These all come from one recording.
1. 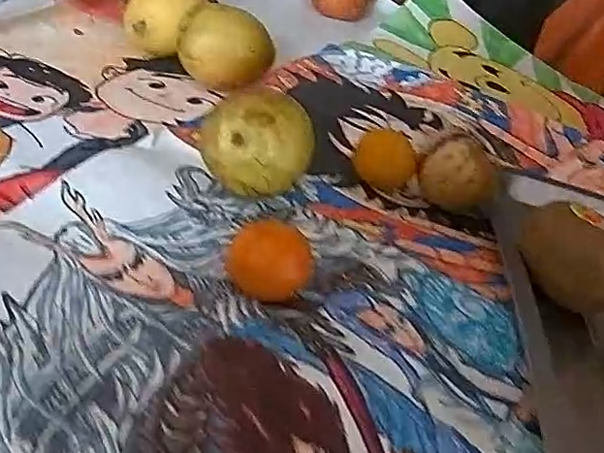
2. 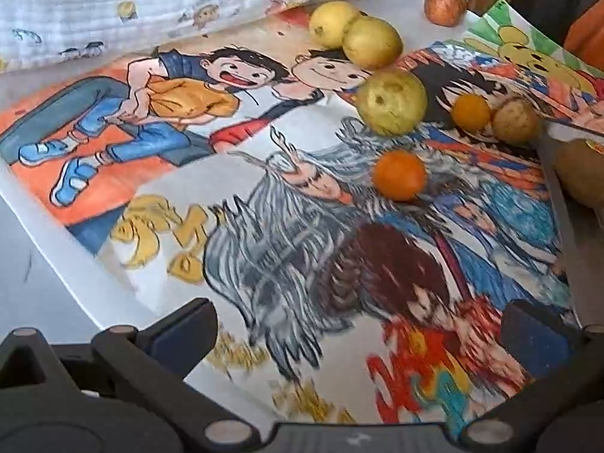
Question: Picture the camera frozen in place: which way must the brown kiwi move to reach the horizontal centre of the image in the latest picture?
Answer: Left

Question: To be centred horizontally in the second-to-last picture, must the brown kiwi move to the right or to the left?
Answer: Left

